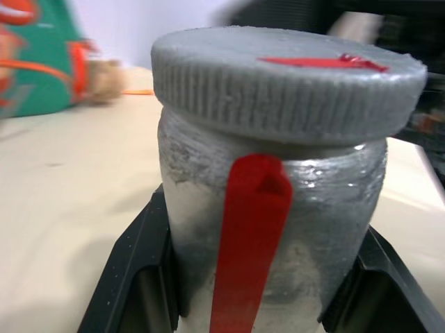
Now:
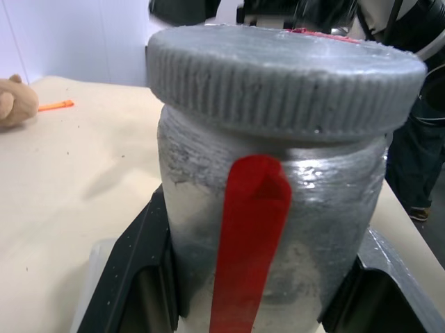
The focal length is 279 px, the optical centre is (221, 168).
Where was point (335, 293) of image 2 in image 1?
on the gripper
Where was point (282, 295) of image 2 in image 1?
on the gripper
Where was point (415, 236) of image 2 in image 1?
out of view
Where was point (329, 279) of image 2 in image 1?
on the gripper
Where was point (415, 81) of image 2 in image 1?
on the gripper
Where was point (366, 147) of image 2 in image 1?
moved
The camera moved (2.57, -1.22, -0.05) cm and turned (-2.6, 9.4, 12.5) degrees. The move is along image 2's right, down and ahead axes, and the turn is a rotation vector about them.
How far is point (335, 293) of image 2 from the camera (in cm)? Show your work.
Match in image 1: it moves with the camera, so can't triangulate
Depth ≈ 6.4 cm
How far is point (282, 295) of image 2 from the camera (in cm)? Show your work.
Match in image 1: it moves with the camera, so can't triangulate
Depth ≈ 5.9 cm
